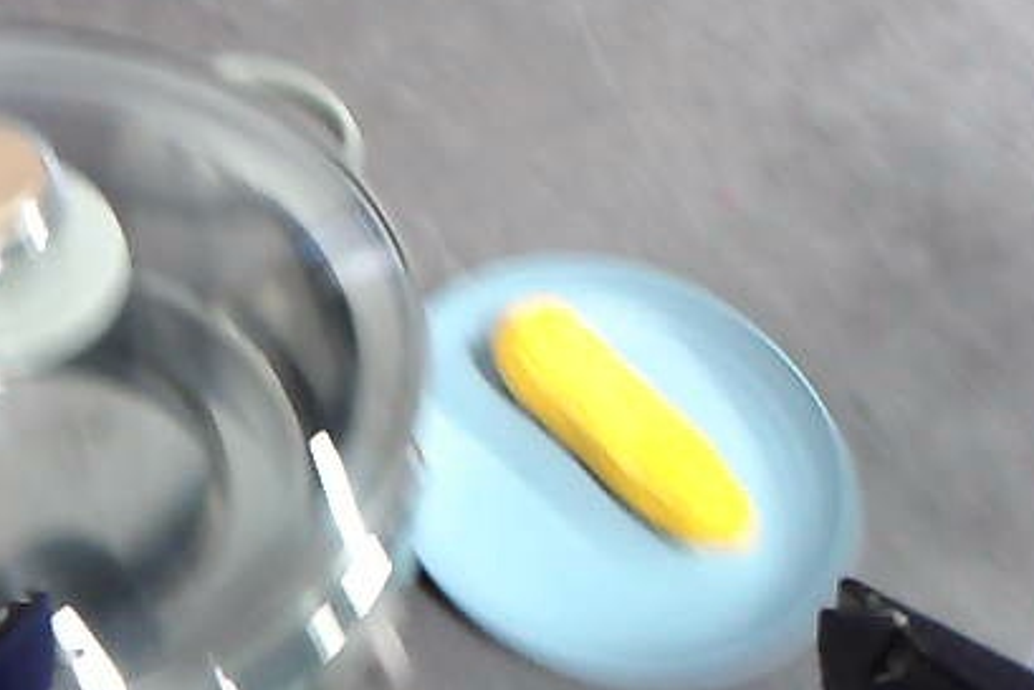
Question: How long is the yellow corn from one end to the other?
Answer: roughly 139 millimetres

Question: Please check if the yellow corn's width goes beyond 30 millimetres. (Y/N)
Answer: Y

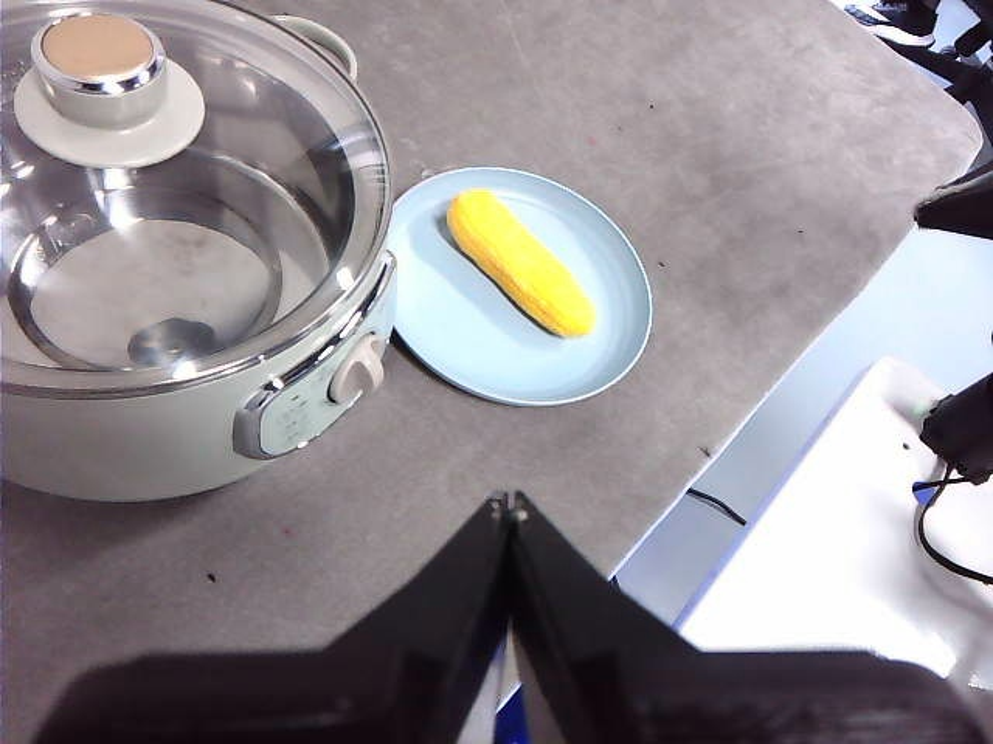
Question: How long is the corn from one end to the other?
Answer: roughly 134 millimetres

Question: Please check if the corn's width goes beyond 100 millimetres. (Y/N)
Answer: N

